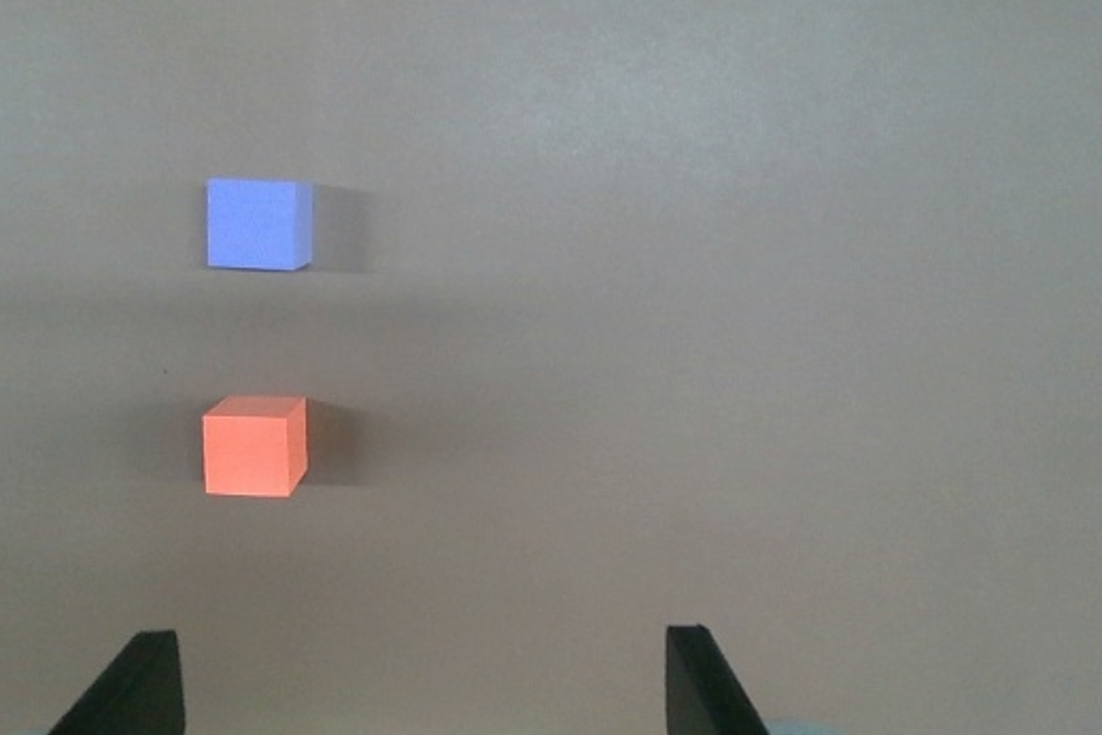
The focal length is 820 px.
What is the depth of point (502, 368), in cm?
64.1
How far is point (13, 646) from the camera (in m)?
0.70
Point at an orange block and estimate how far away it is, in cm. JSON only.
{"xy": [253, 434], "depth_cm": 59.3}
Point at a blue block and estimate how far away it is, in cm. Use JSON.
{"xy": [257, 217], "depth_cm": 55.8}
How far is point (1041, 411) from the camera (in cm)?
63.3
